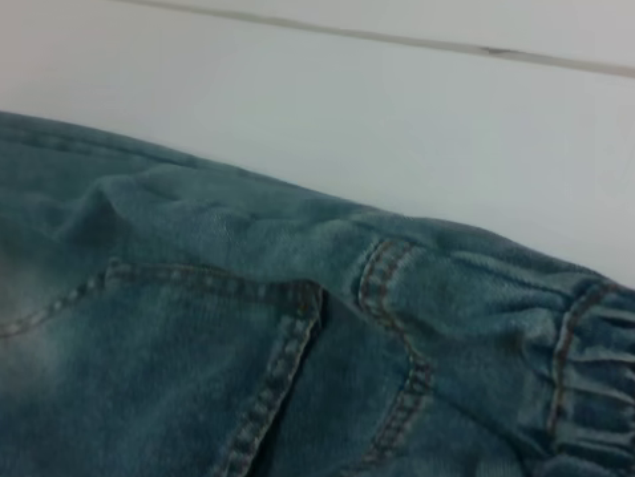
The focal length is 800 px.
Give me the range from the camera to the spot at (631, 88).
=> It's roughly 31.6 centimetres from the lens.
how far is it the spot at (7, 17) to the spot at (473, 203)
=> approx 30.7 centimetres
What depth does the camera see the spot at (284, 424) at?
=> Its depth is about 26.2 centimetres.
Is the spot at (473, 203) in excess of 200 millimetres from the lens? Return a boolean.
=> True
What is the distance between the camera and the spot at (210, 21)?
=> Close to 40.9 centimetres.
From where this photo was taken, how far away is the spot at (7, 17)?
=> Roughly 46.4 centimetres from the viewpoint.
